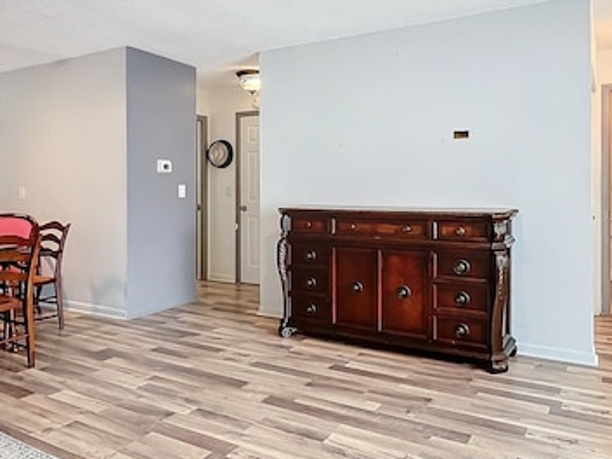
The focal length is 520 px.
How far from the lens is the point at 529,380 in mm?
3247

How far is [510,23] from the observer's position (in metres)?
3.65

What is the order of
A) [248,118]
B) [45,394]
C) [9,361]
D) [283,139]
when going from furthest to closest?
[248,118] > [283,139] > [9,361] > [45,394]

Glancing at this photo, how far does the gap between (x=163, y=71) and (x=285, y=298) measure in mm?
2589

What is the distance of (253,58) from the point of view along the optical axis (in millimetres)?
5080

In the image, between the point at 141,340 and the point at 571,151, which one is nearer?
the point at 571,151

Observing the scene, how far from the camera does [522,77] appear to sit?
11.9 feet

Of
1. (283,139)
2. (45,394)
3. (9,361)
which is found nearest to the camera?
(45,394)

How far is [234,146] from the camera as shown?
263 inches

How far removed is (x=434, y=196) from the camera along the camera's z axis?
4.04m

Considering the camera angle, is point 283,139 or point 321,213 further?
point 283,139

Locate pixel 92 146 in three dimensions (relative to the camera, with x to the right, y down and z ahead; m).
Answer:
(-2.02, -0.80, 4.94)

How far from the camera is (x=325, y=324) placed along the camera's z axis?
13.2 feet

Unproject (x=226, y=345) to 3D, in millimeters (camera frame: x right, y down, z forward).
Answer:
(-607, 878, 4017)

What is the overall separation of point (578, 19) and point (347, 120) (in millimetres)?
1832

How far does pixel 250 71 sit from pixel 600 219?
3767 millimetres

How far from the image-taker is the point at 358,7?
366 centimetres

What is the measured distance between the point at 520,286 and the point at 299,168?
2.10 metres

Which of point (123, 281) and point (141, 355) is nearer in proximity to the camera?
point (141, 355)

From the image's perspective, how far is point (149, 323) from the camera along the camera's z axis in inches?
183

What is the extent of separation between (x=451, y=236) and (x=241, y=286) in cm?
358

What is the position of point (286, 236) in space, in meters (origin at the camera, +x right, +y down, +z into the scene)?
(-0.15, 0.05, 4.16)

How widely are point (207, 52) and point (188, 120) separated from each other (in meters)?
0.80
